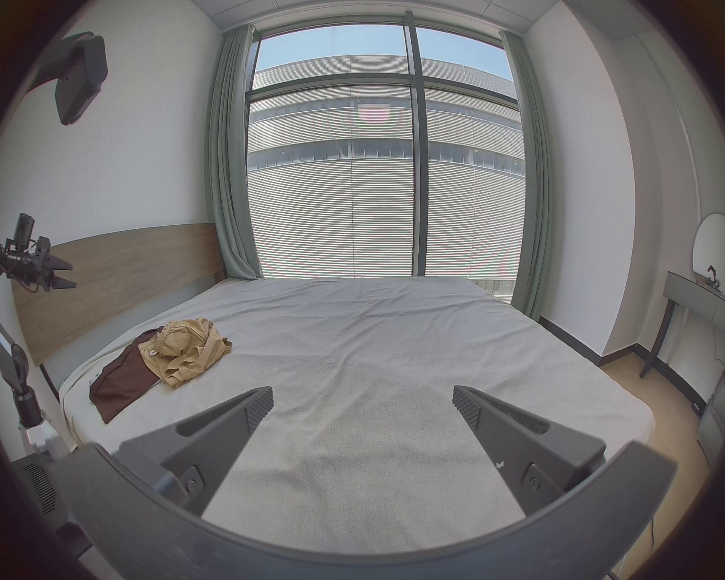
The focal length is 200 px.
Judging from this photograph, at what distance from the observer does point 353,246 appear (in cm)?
154.0

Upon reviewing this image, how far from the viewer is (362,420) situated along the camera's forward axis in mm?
349

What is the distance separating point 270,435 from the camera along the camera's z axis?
30.5cm

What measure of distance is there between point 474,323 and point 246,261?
1.587 metres

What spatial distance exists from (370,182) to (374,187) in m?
0.050

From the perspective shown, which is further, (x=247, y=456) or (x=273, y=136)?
(x=273, y=136)

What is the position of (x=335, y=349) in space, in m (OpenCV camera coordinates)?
(-0.085, 0.184, 0.595)

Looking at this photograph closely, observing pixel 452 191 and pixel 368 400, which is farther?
pixel 452 191

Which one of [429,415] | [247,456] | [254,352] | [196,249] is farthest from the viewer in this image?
[196,249]

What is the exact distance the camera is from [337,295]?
107.8cm

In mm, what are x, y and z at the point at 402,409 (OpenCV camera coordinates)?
(86, 252, 371)

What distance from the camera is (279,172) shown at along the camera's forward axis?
52.54 inches

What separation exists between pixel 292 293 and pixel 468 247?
1356 mm

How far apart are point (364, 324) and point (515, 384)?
53.6cm

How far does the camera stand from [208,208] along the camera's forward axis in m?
1.232

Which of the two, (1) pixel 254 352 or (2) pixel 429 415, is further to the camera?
(1) pixel 254 352

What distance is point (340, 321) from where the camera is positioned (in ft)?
2.558

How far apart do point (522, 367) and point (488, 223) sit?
1.340 m

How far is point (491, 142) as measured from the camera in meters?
1.191

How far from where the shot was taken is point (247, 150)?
1256 millimetres

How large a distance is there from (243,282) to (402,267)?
126.7 cm

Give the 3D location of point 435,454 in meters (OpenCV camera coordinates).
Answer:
(0.127, 0.284, 0.262)

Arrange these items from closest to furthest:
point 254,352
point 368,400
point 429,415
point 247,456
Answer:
point 247,456
point 429,415
point 368,400
point 254,352
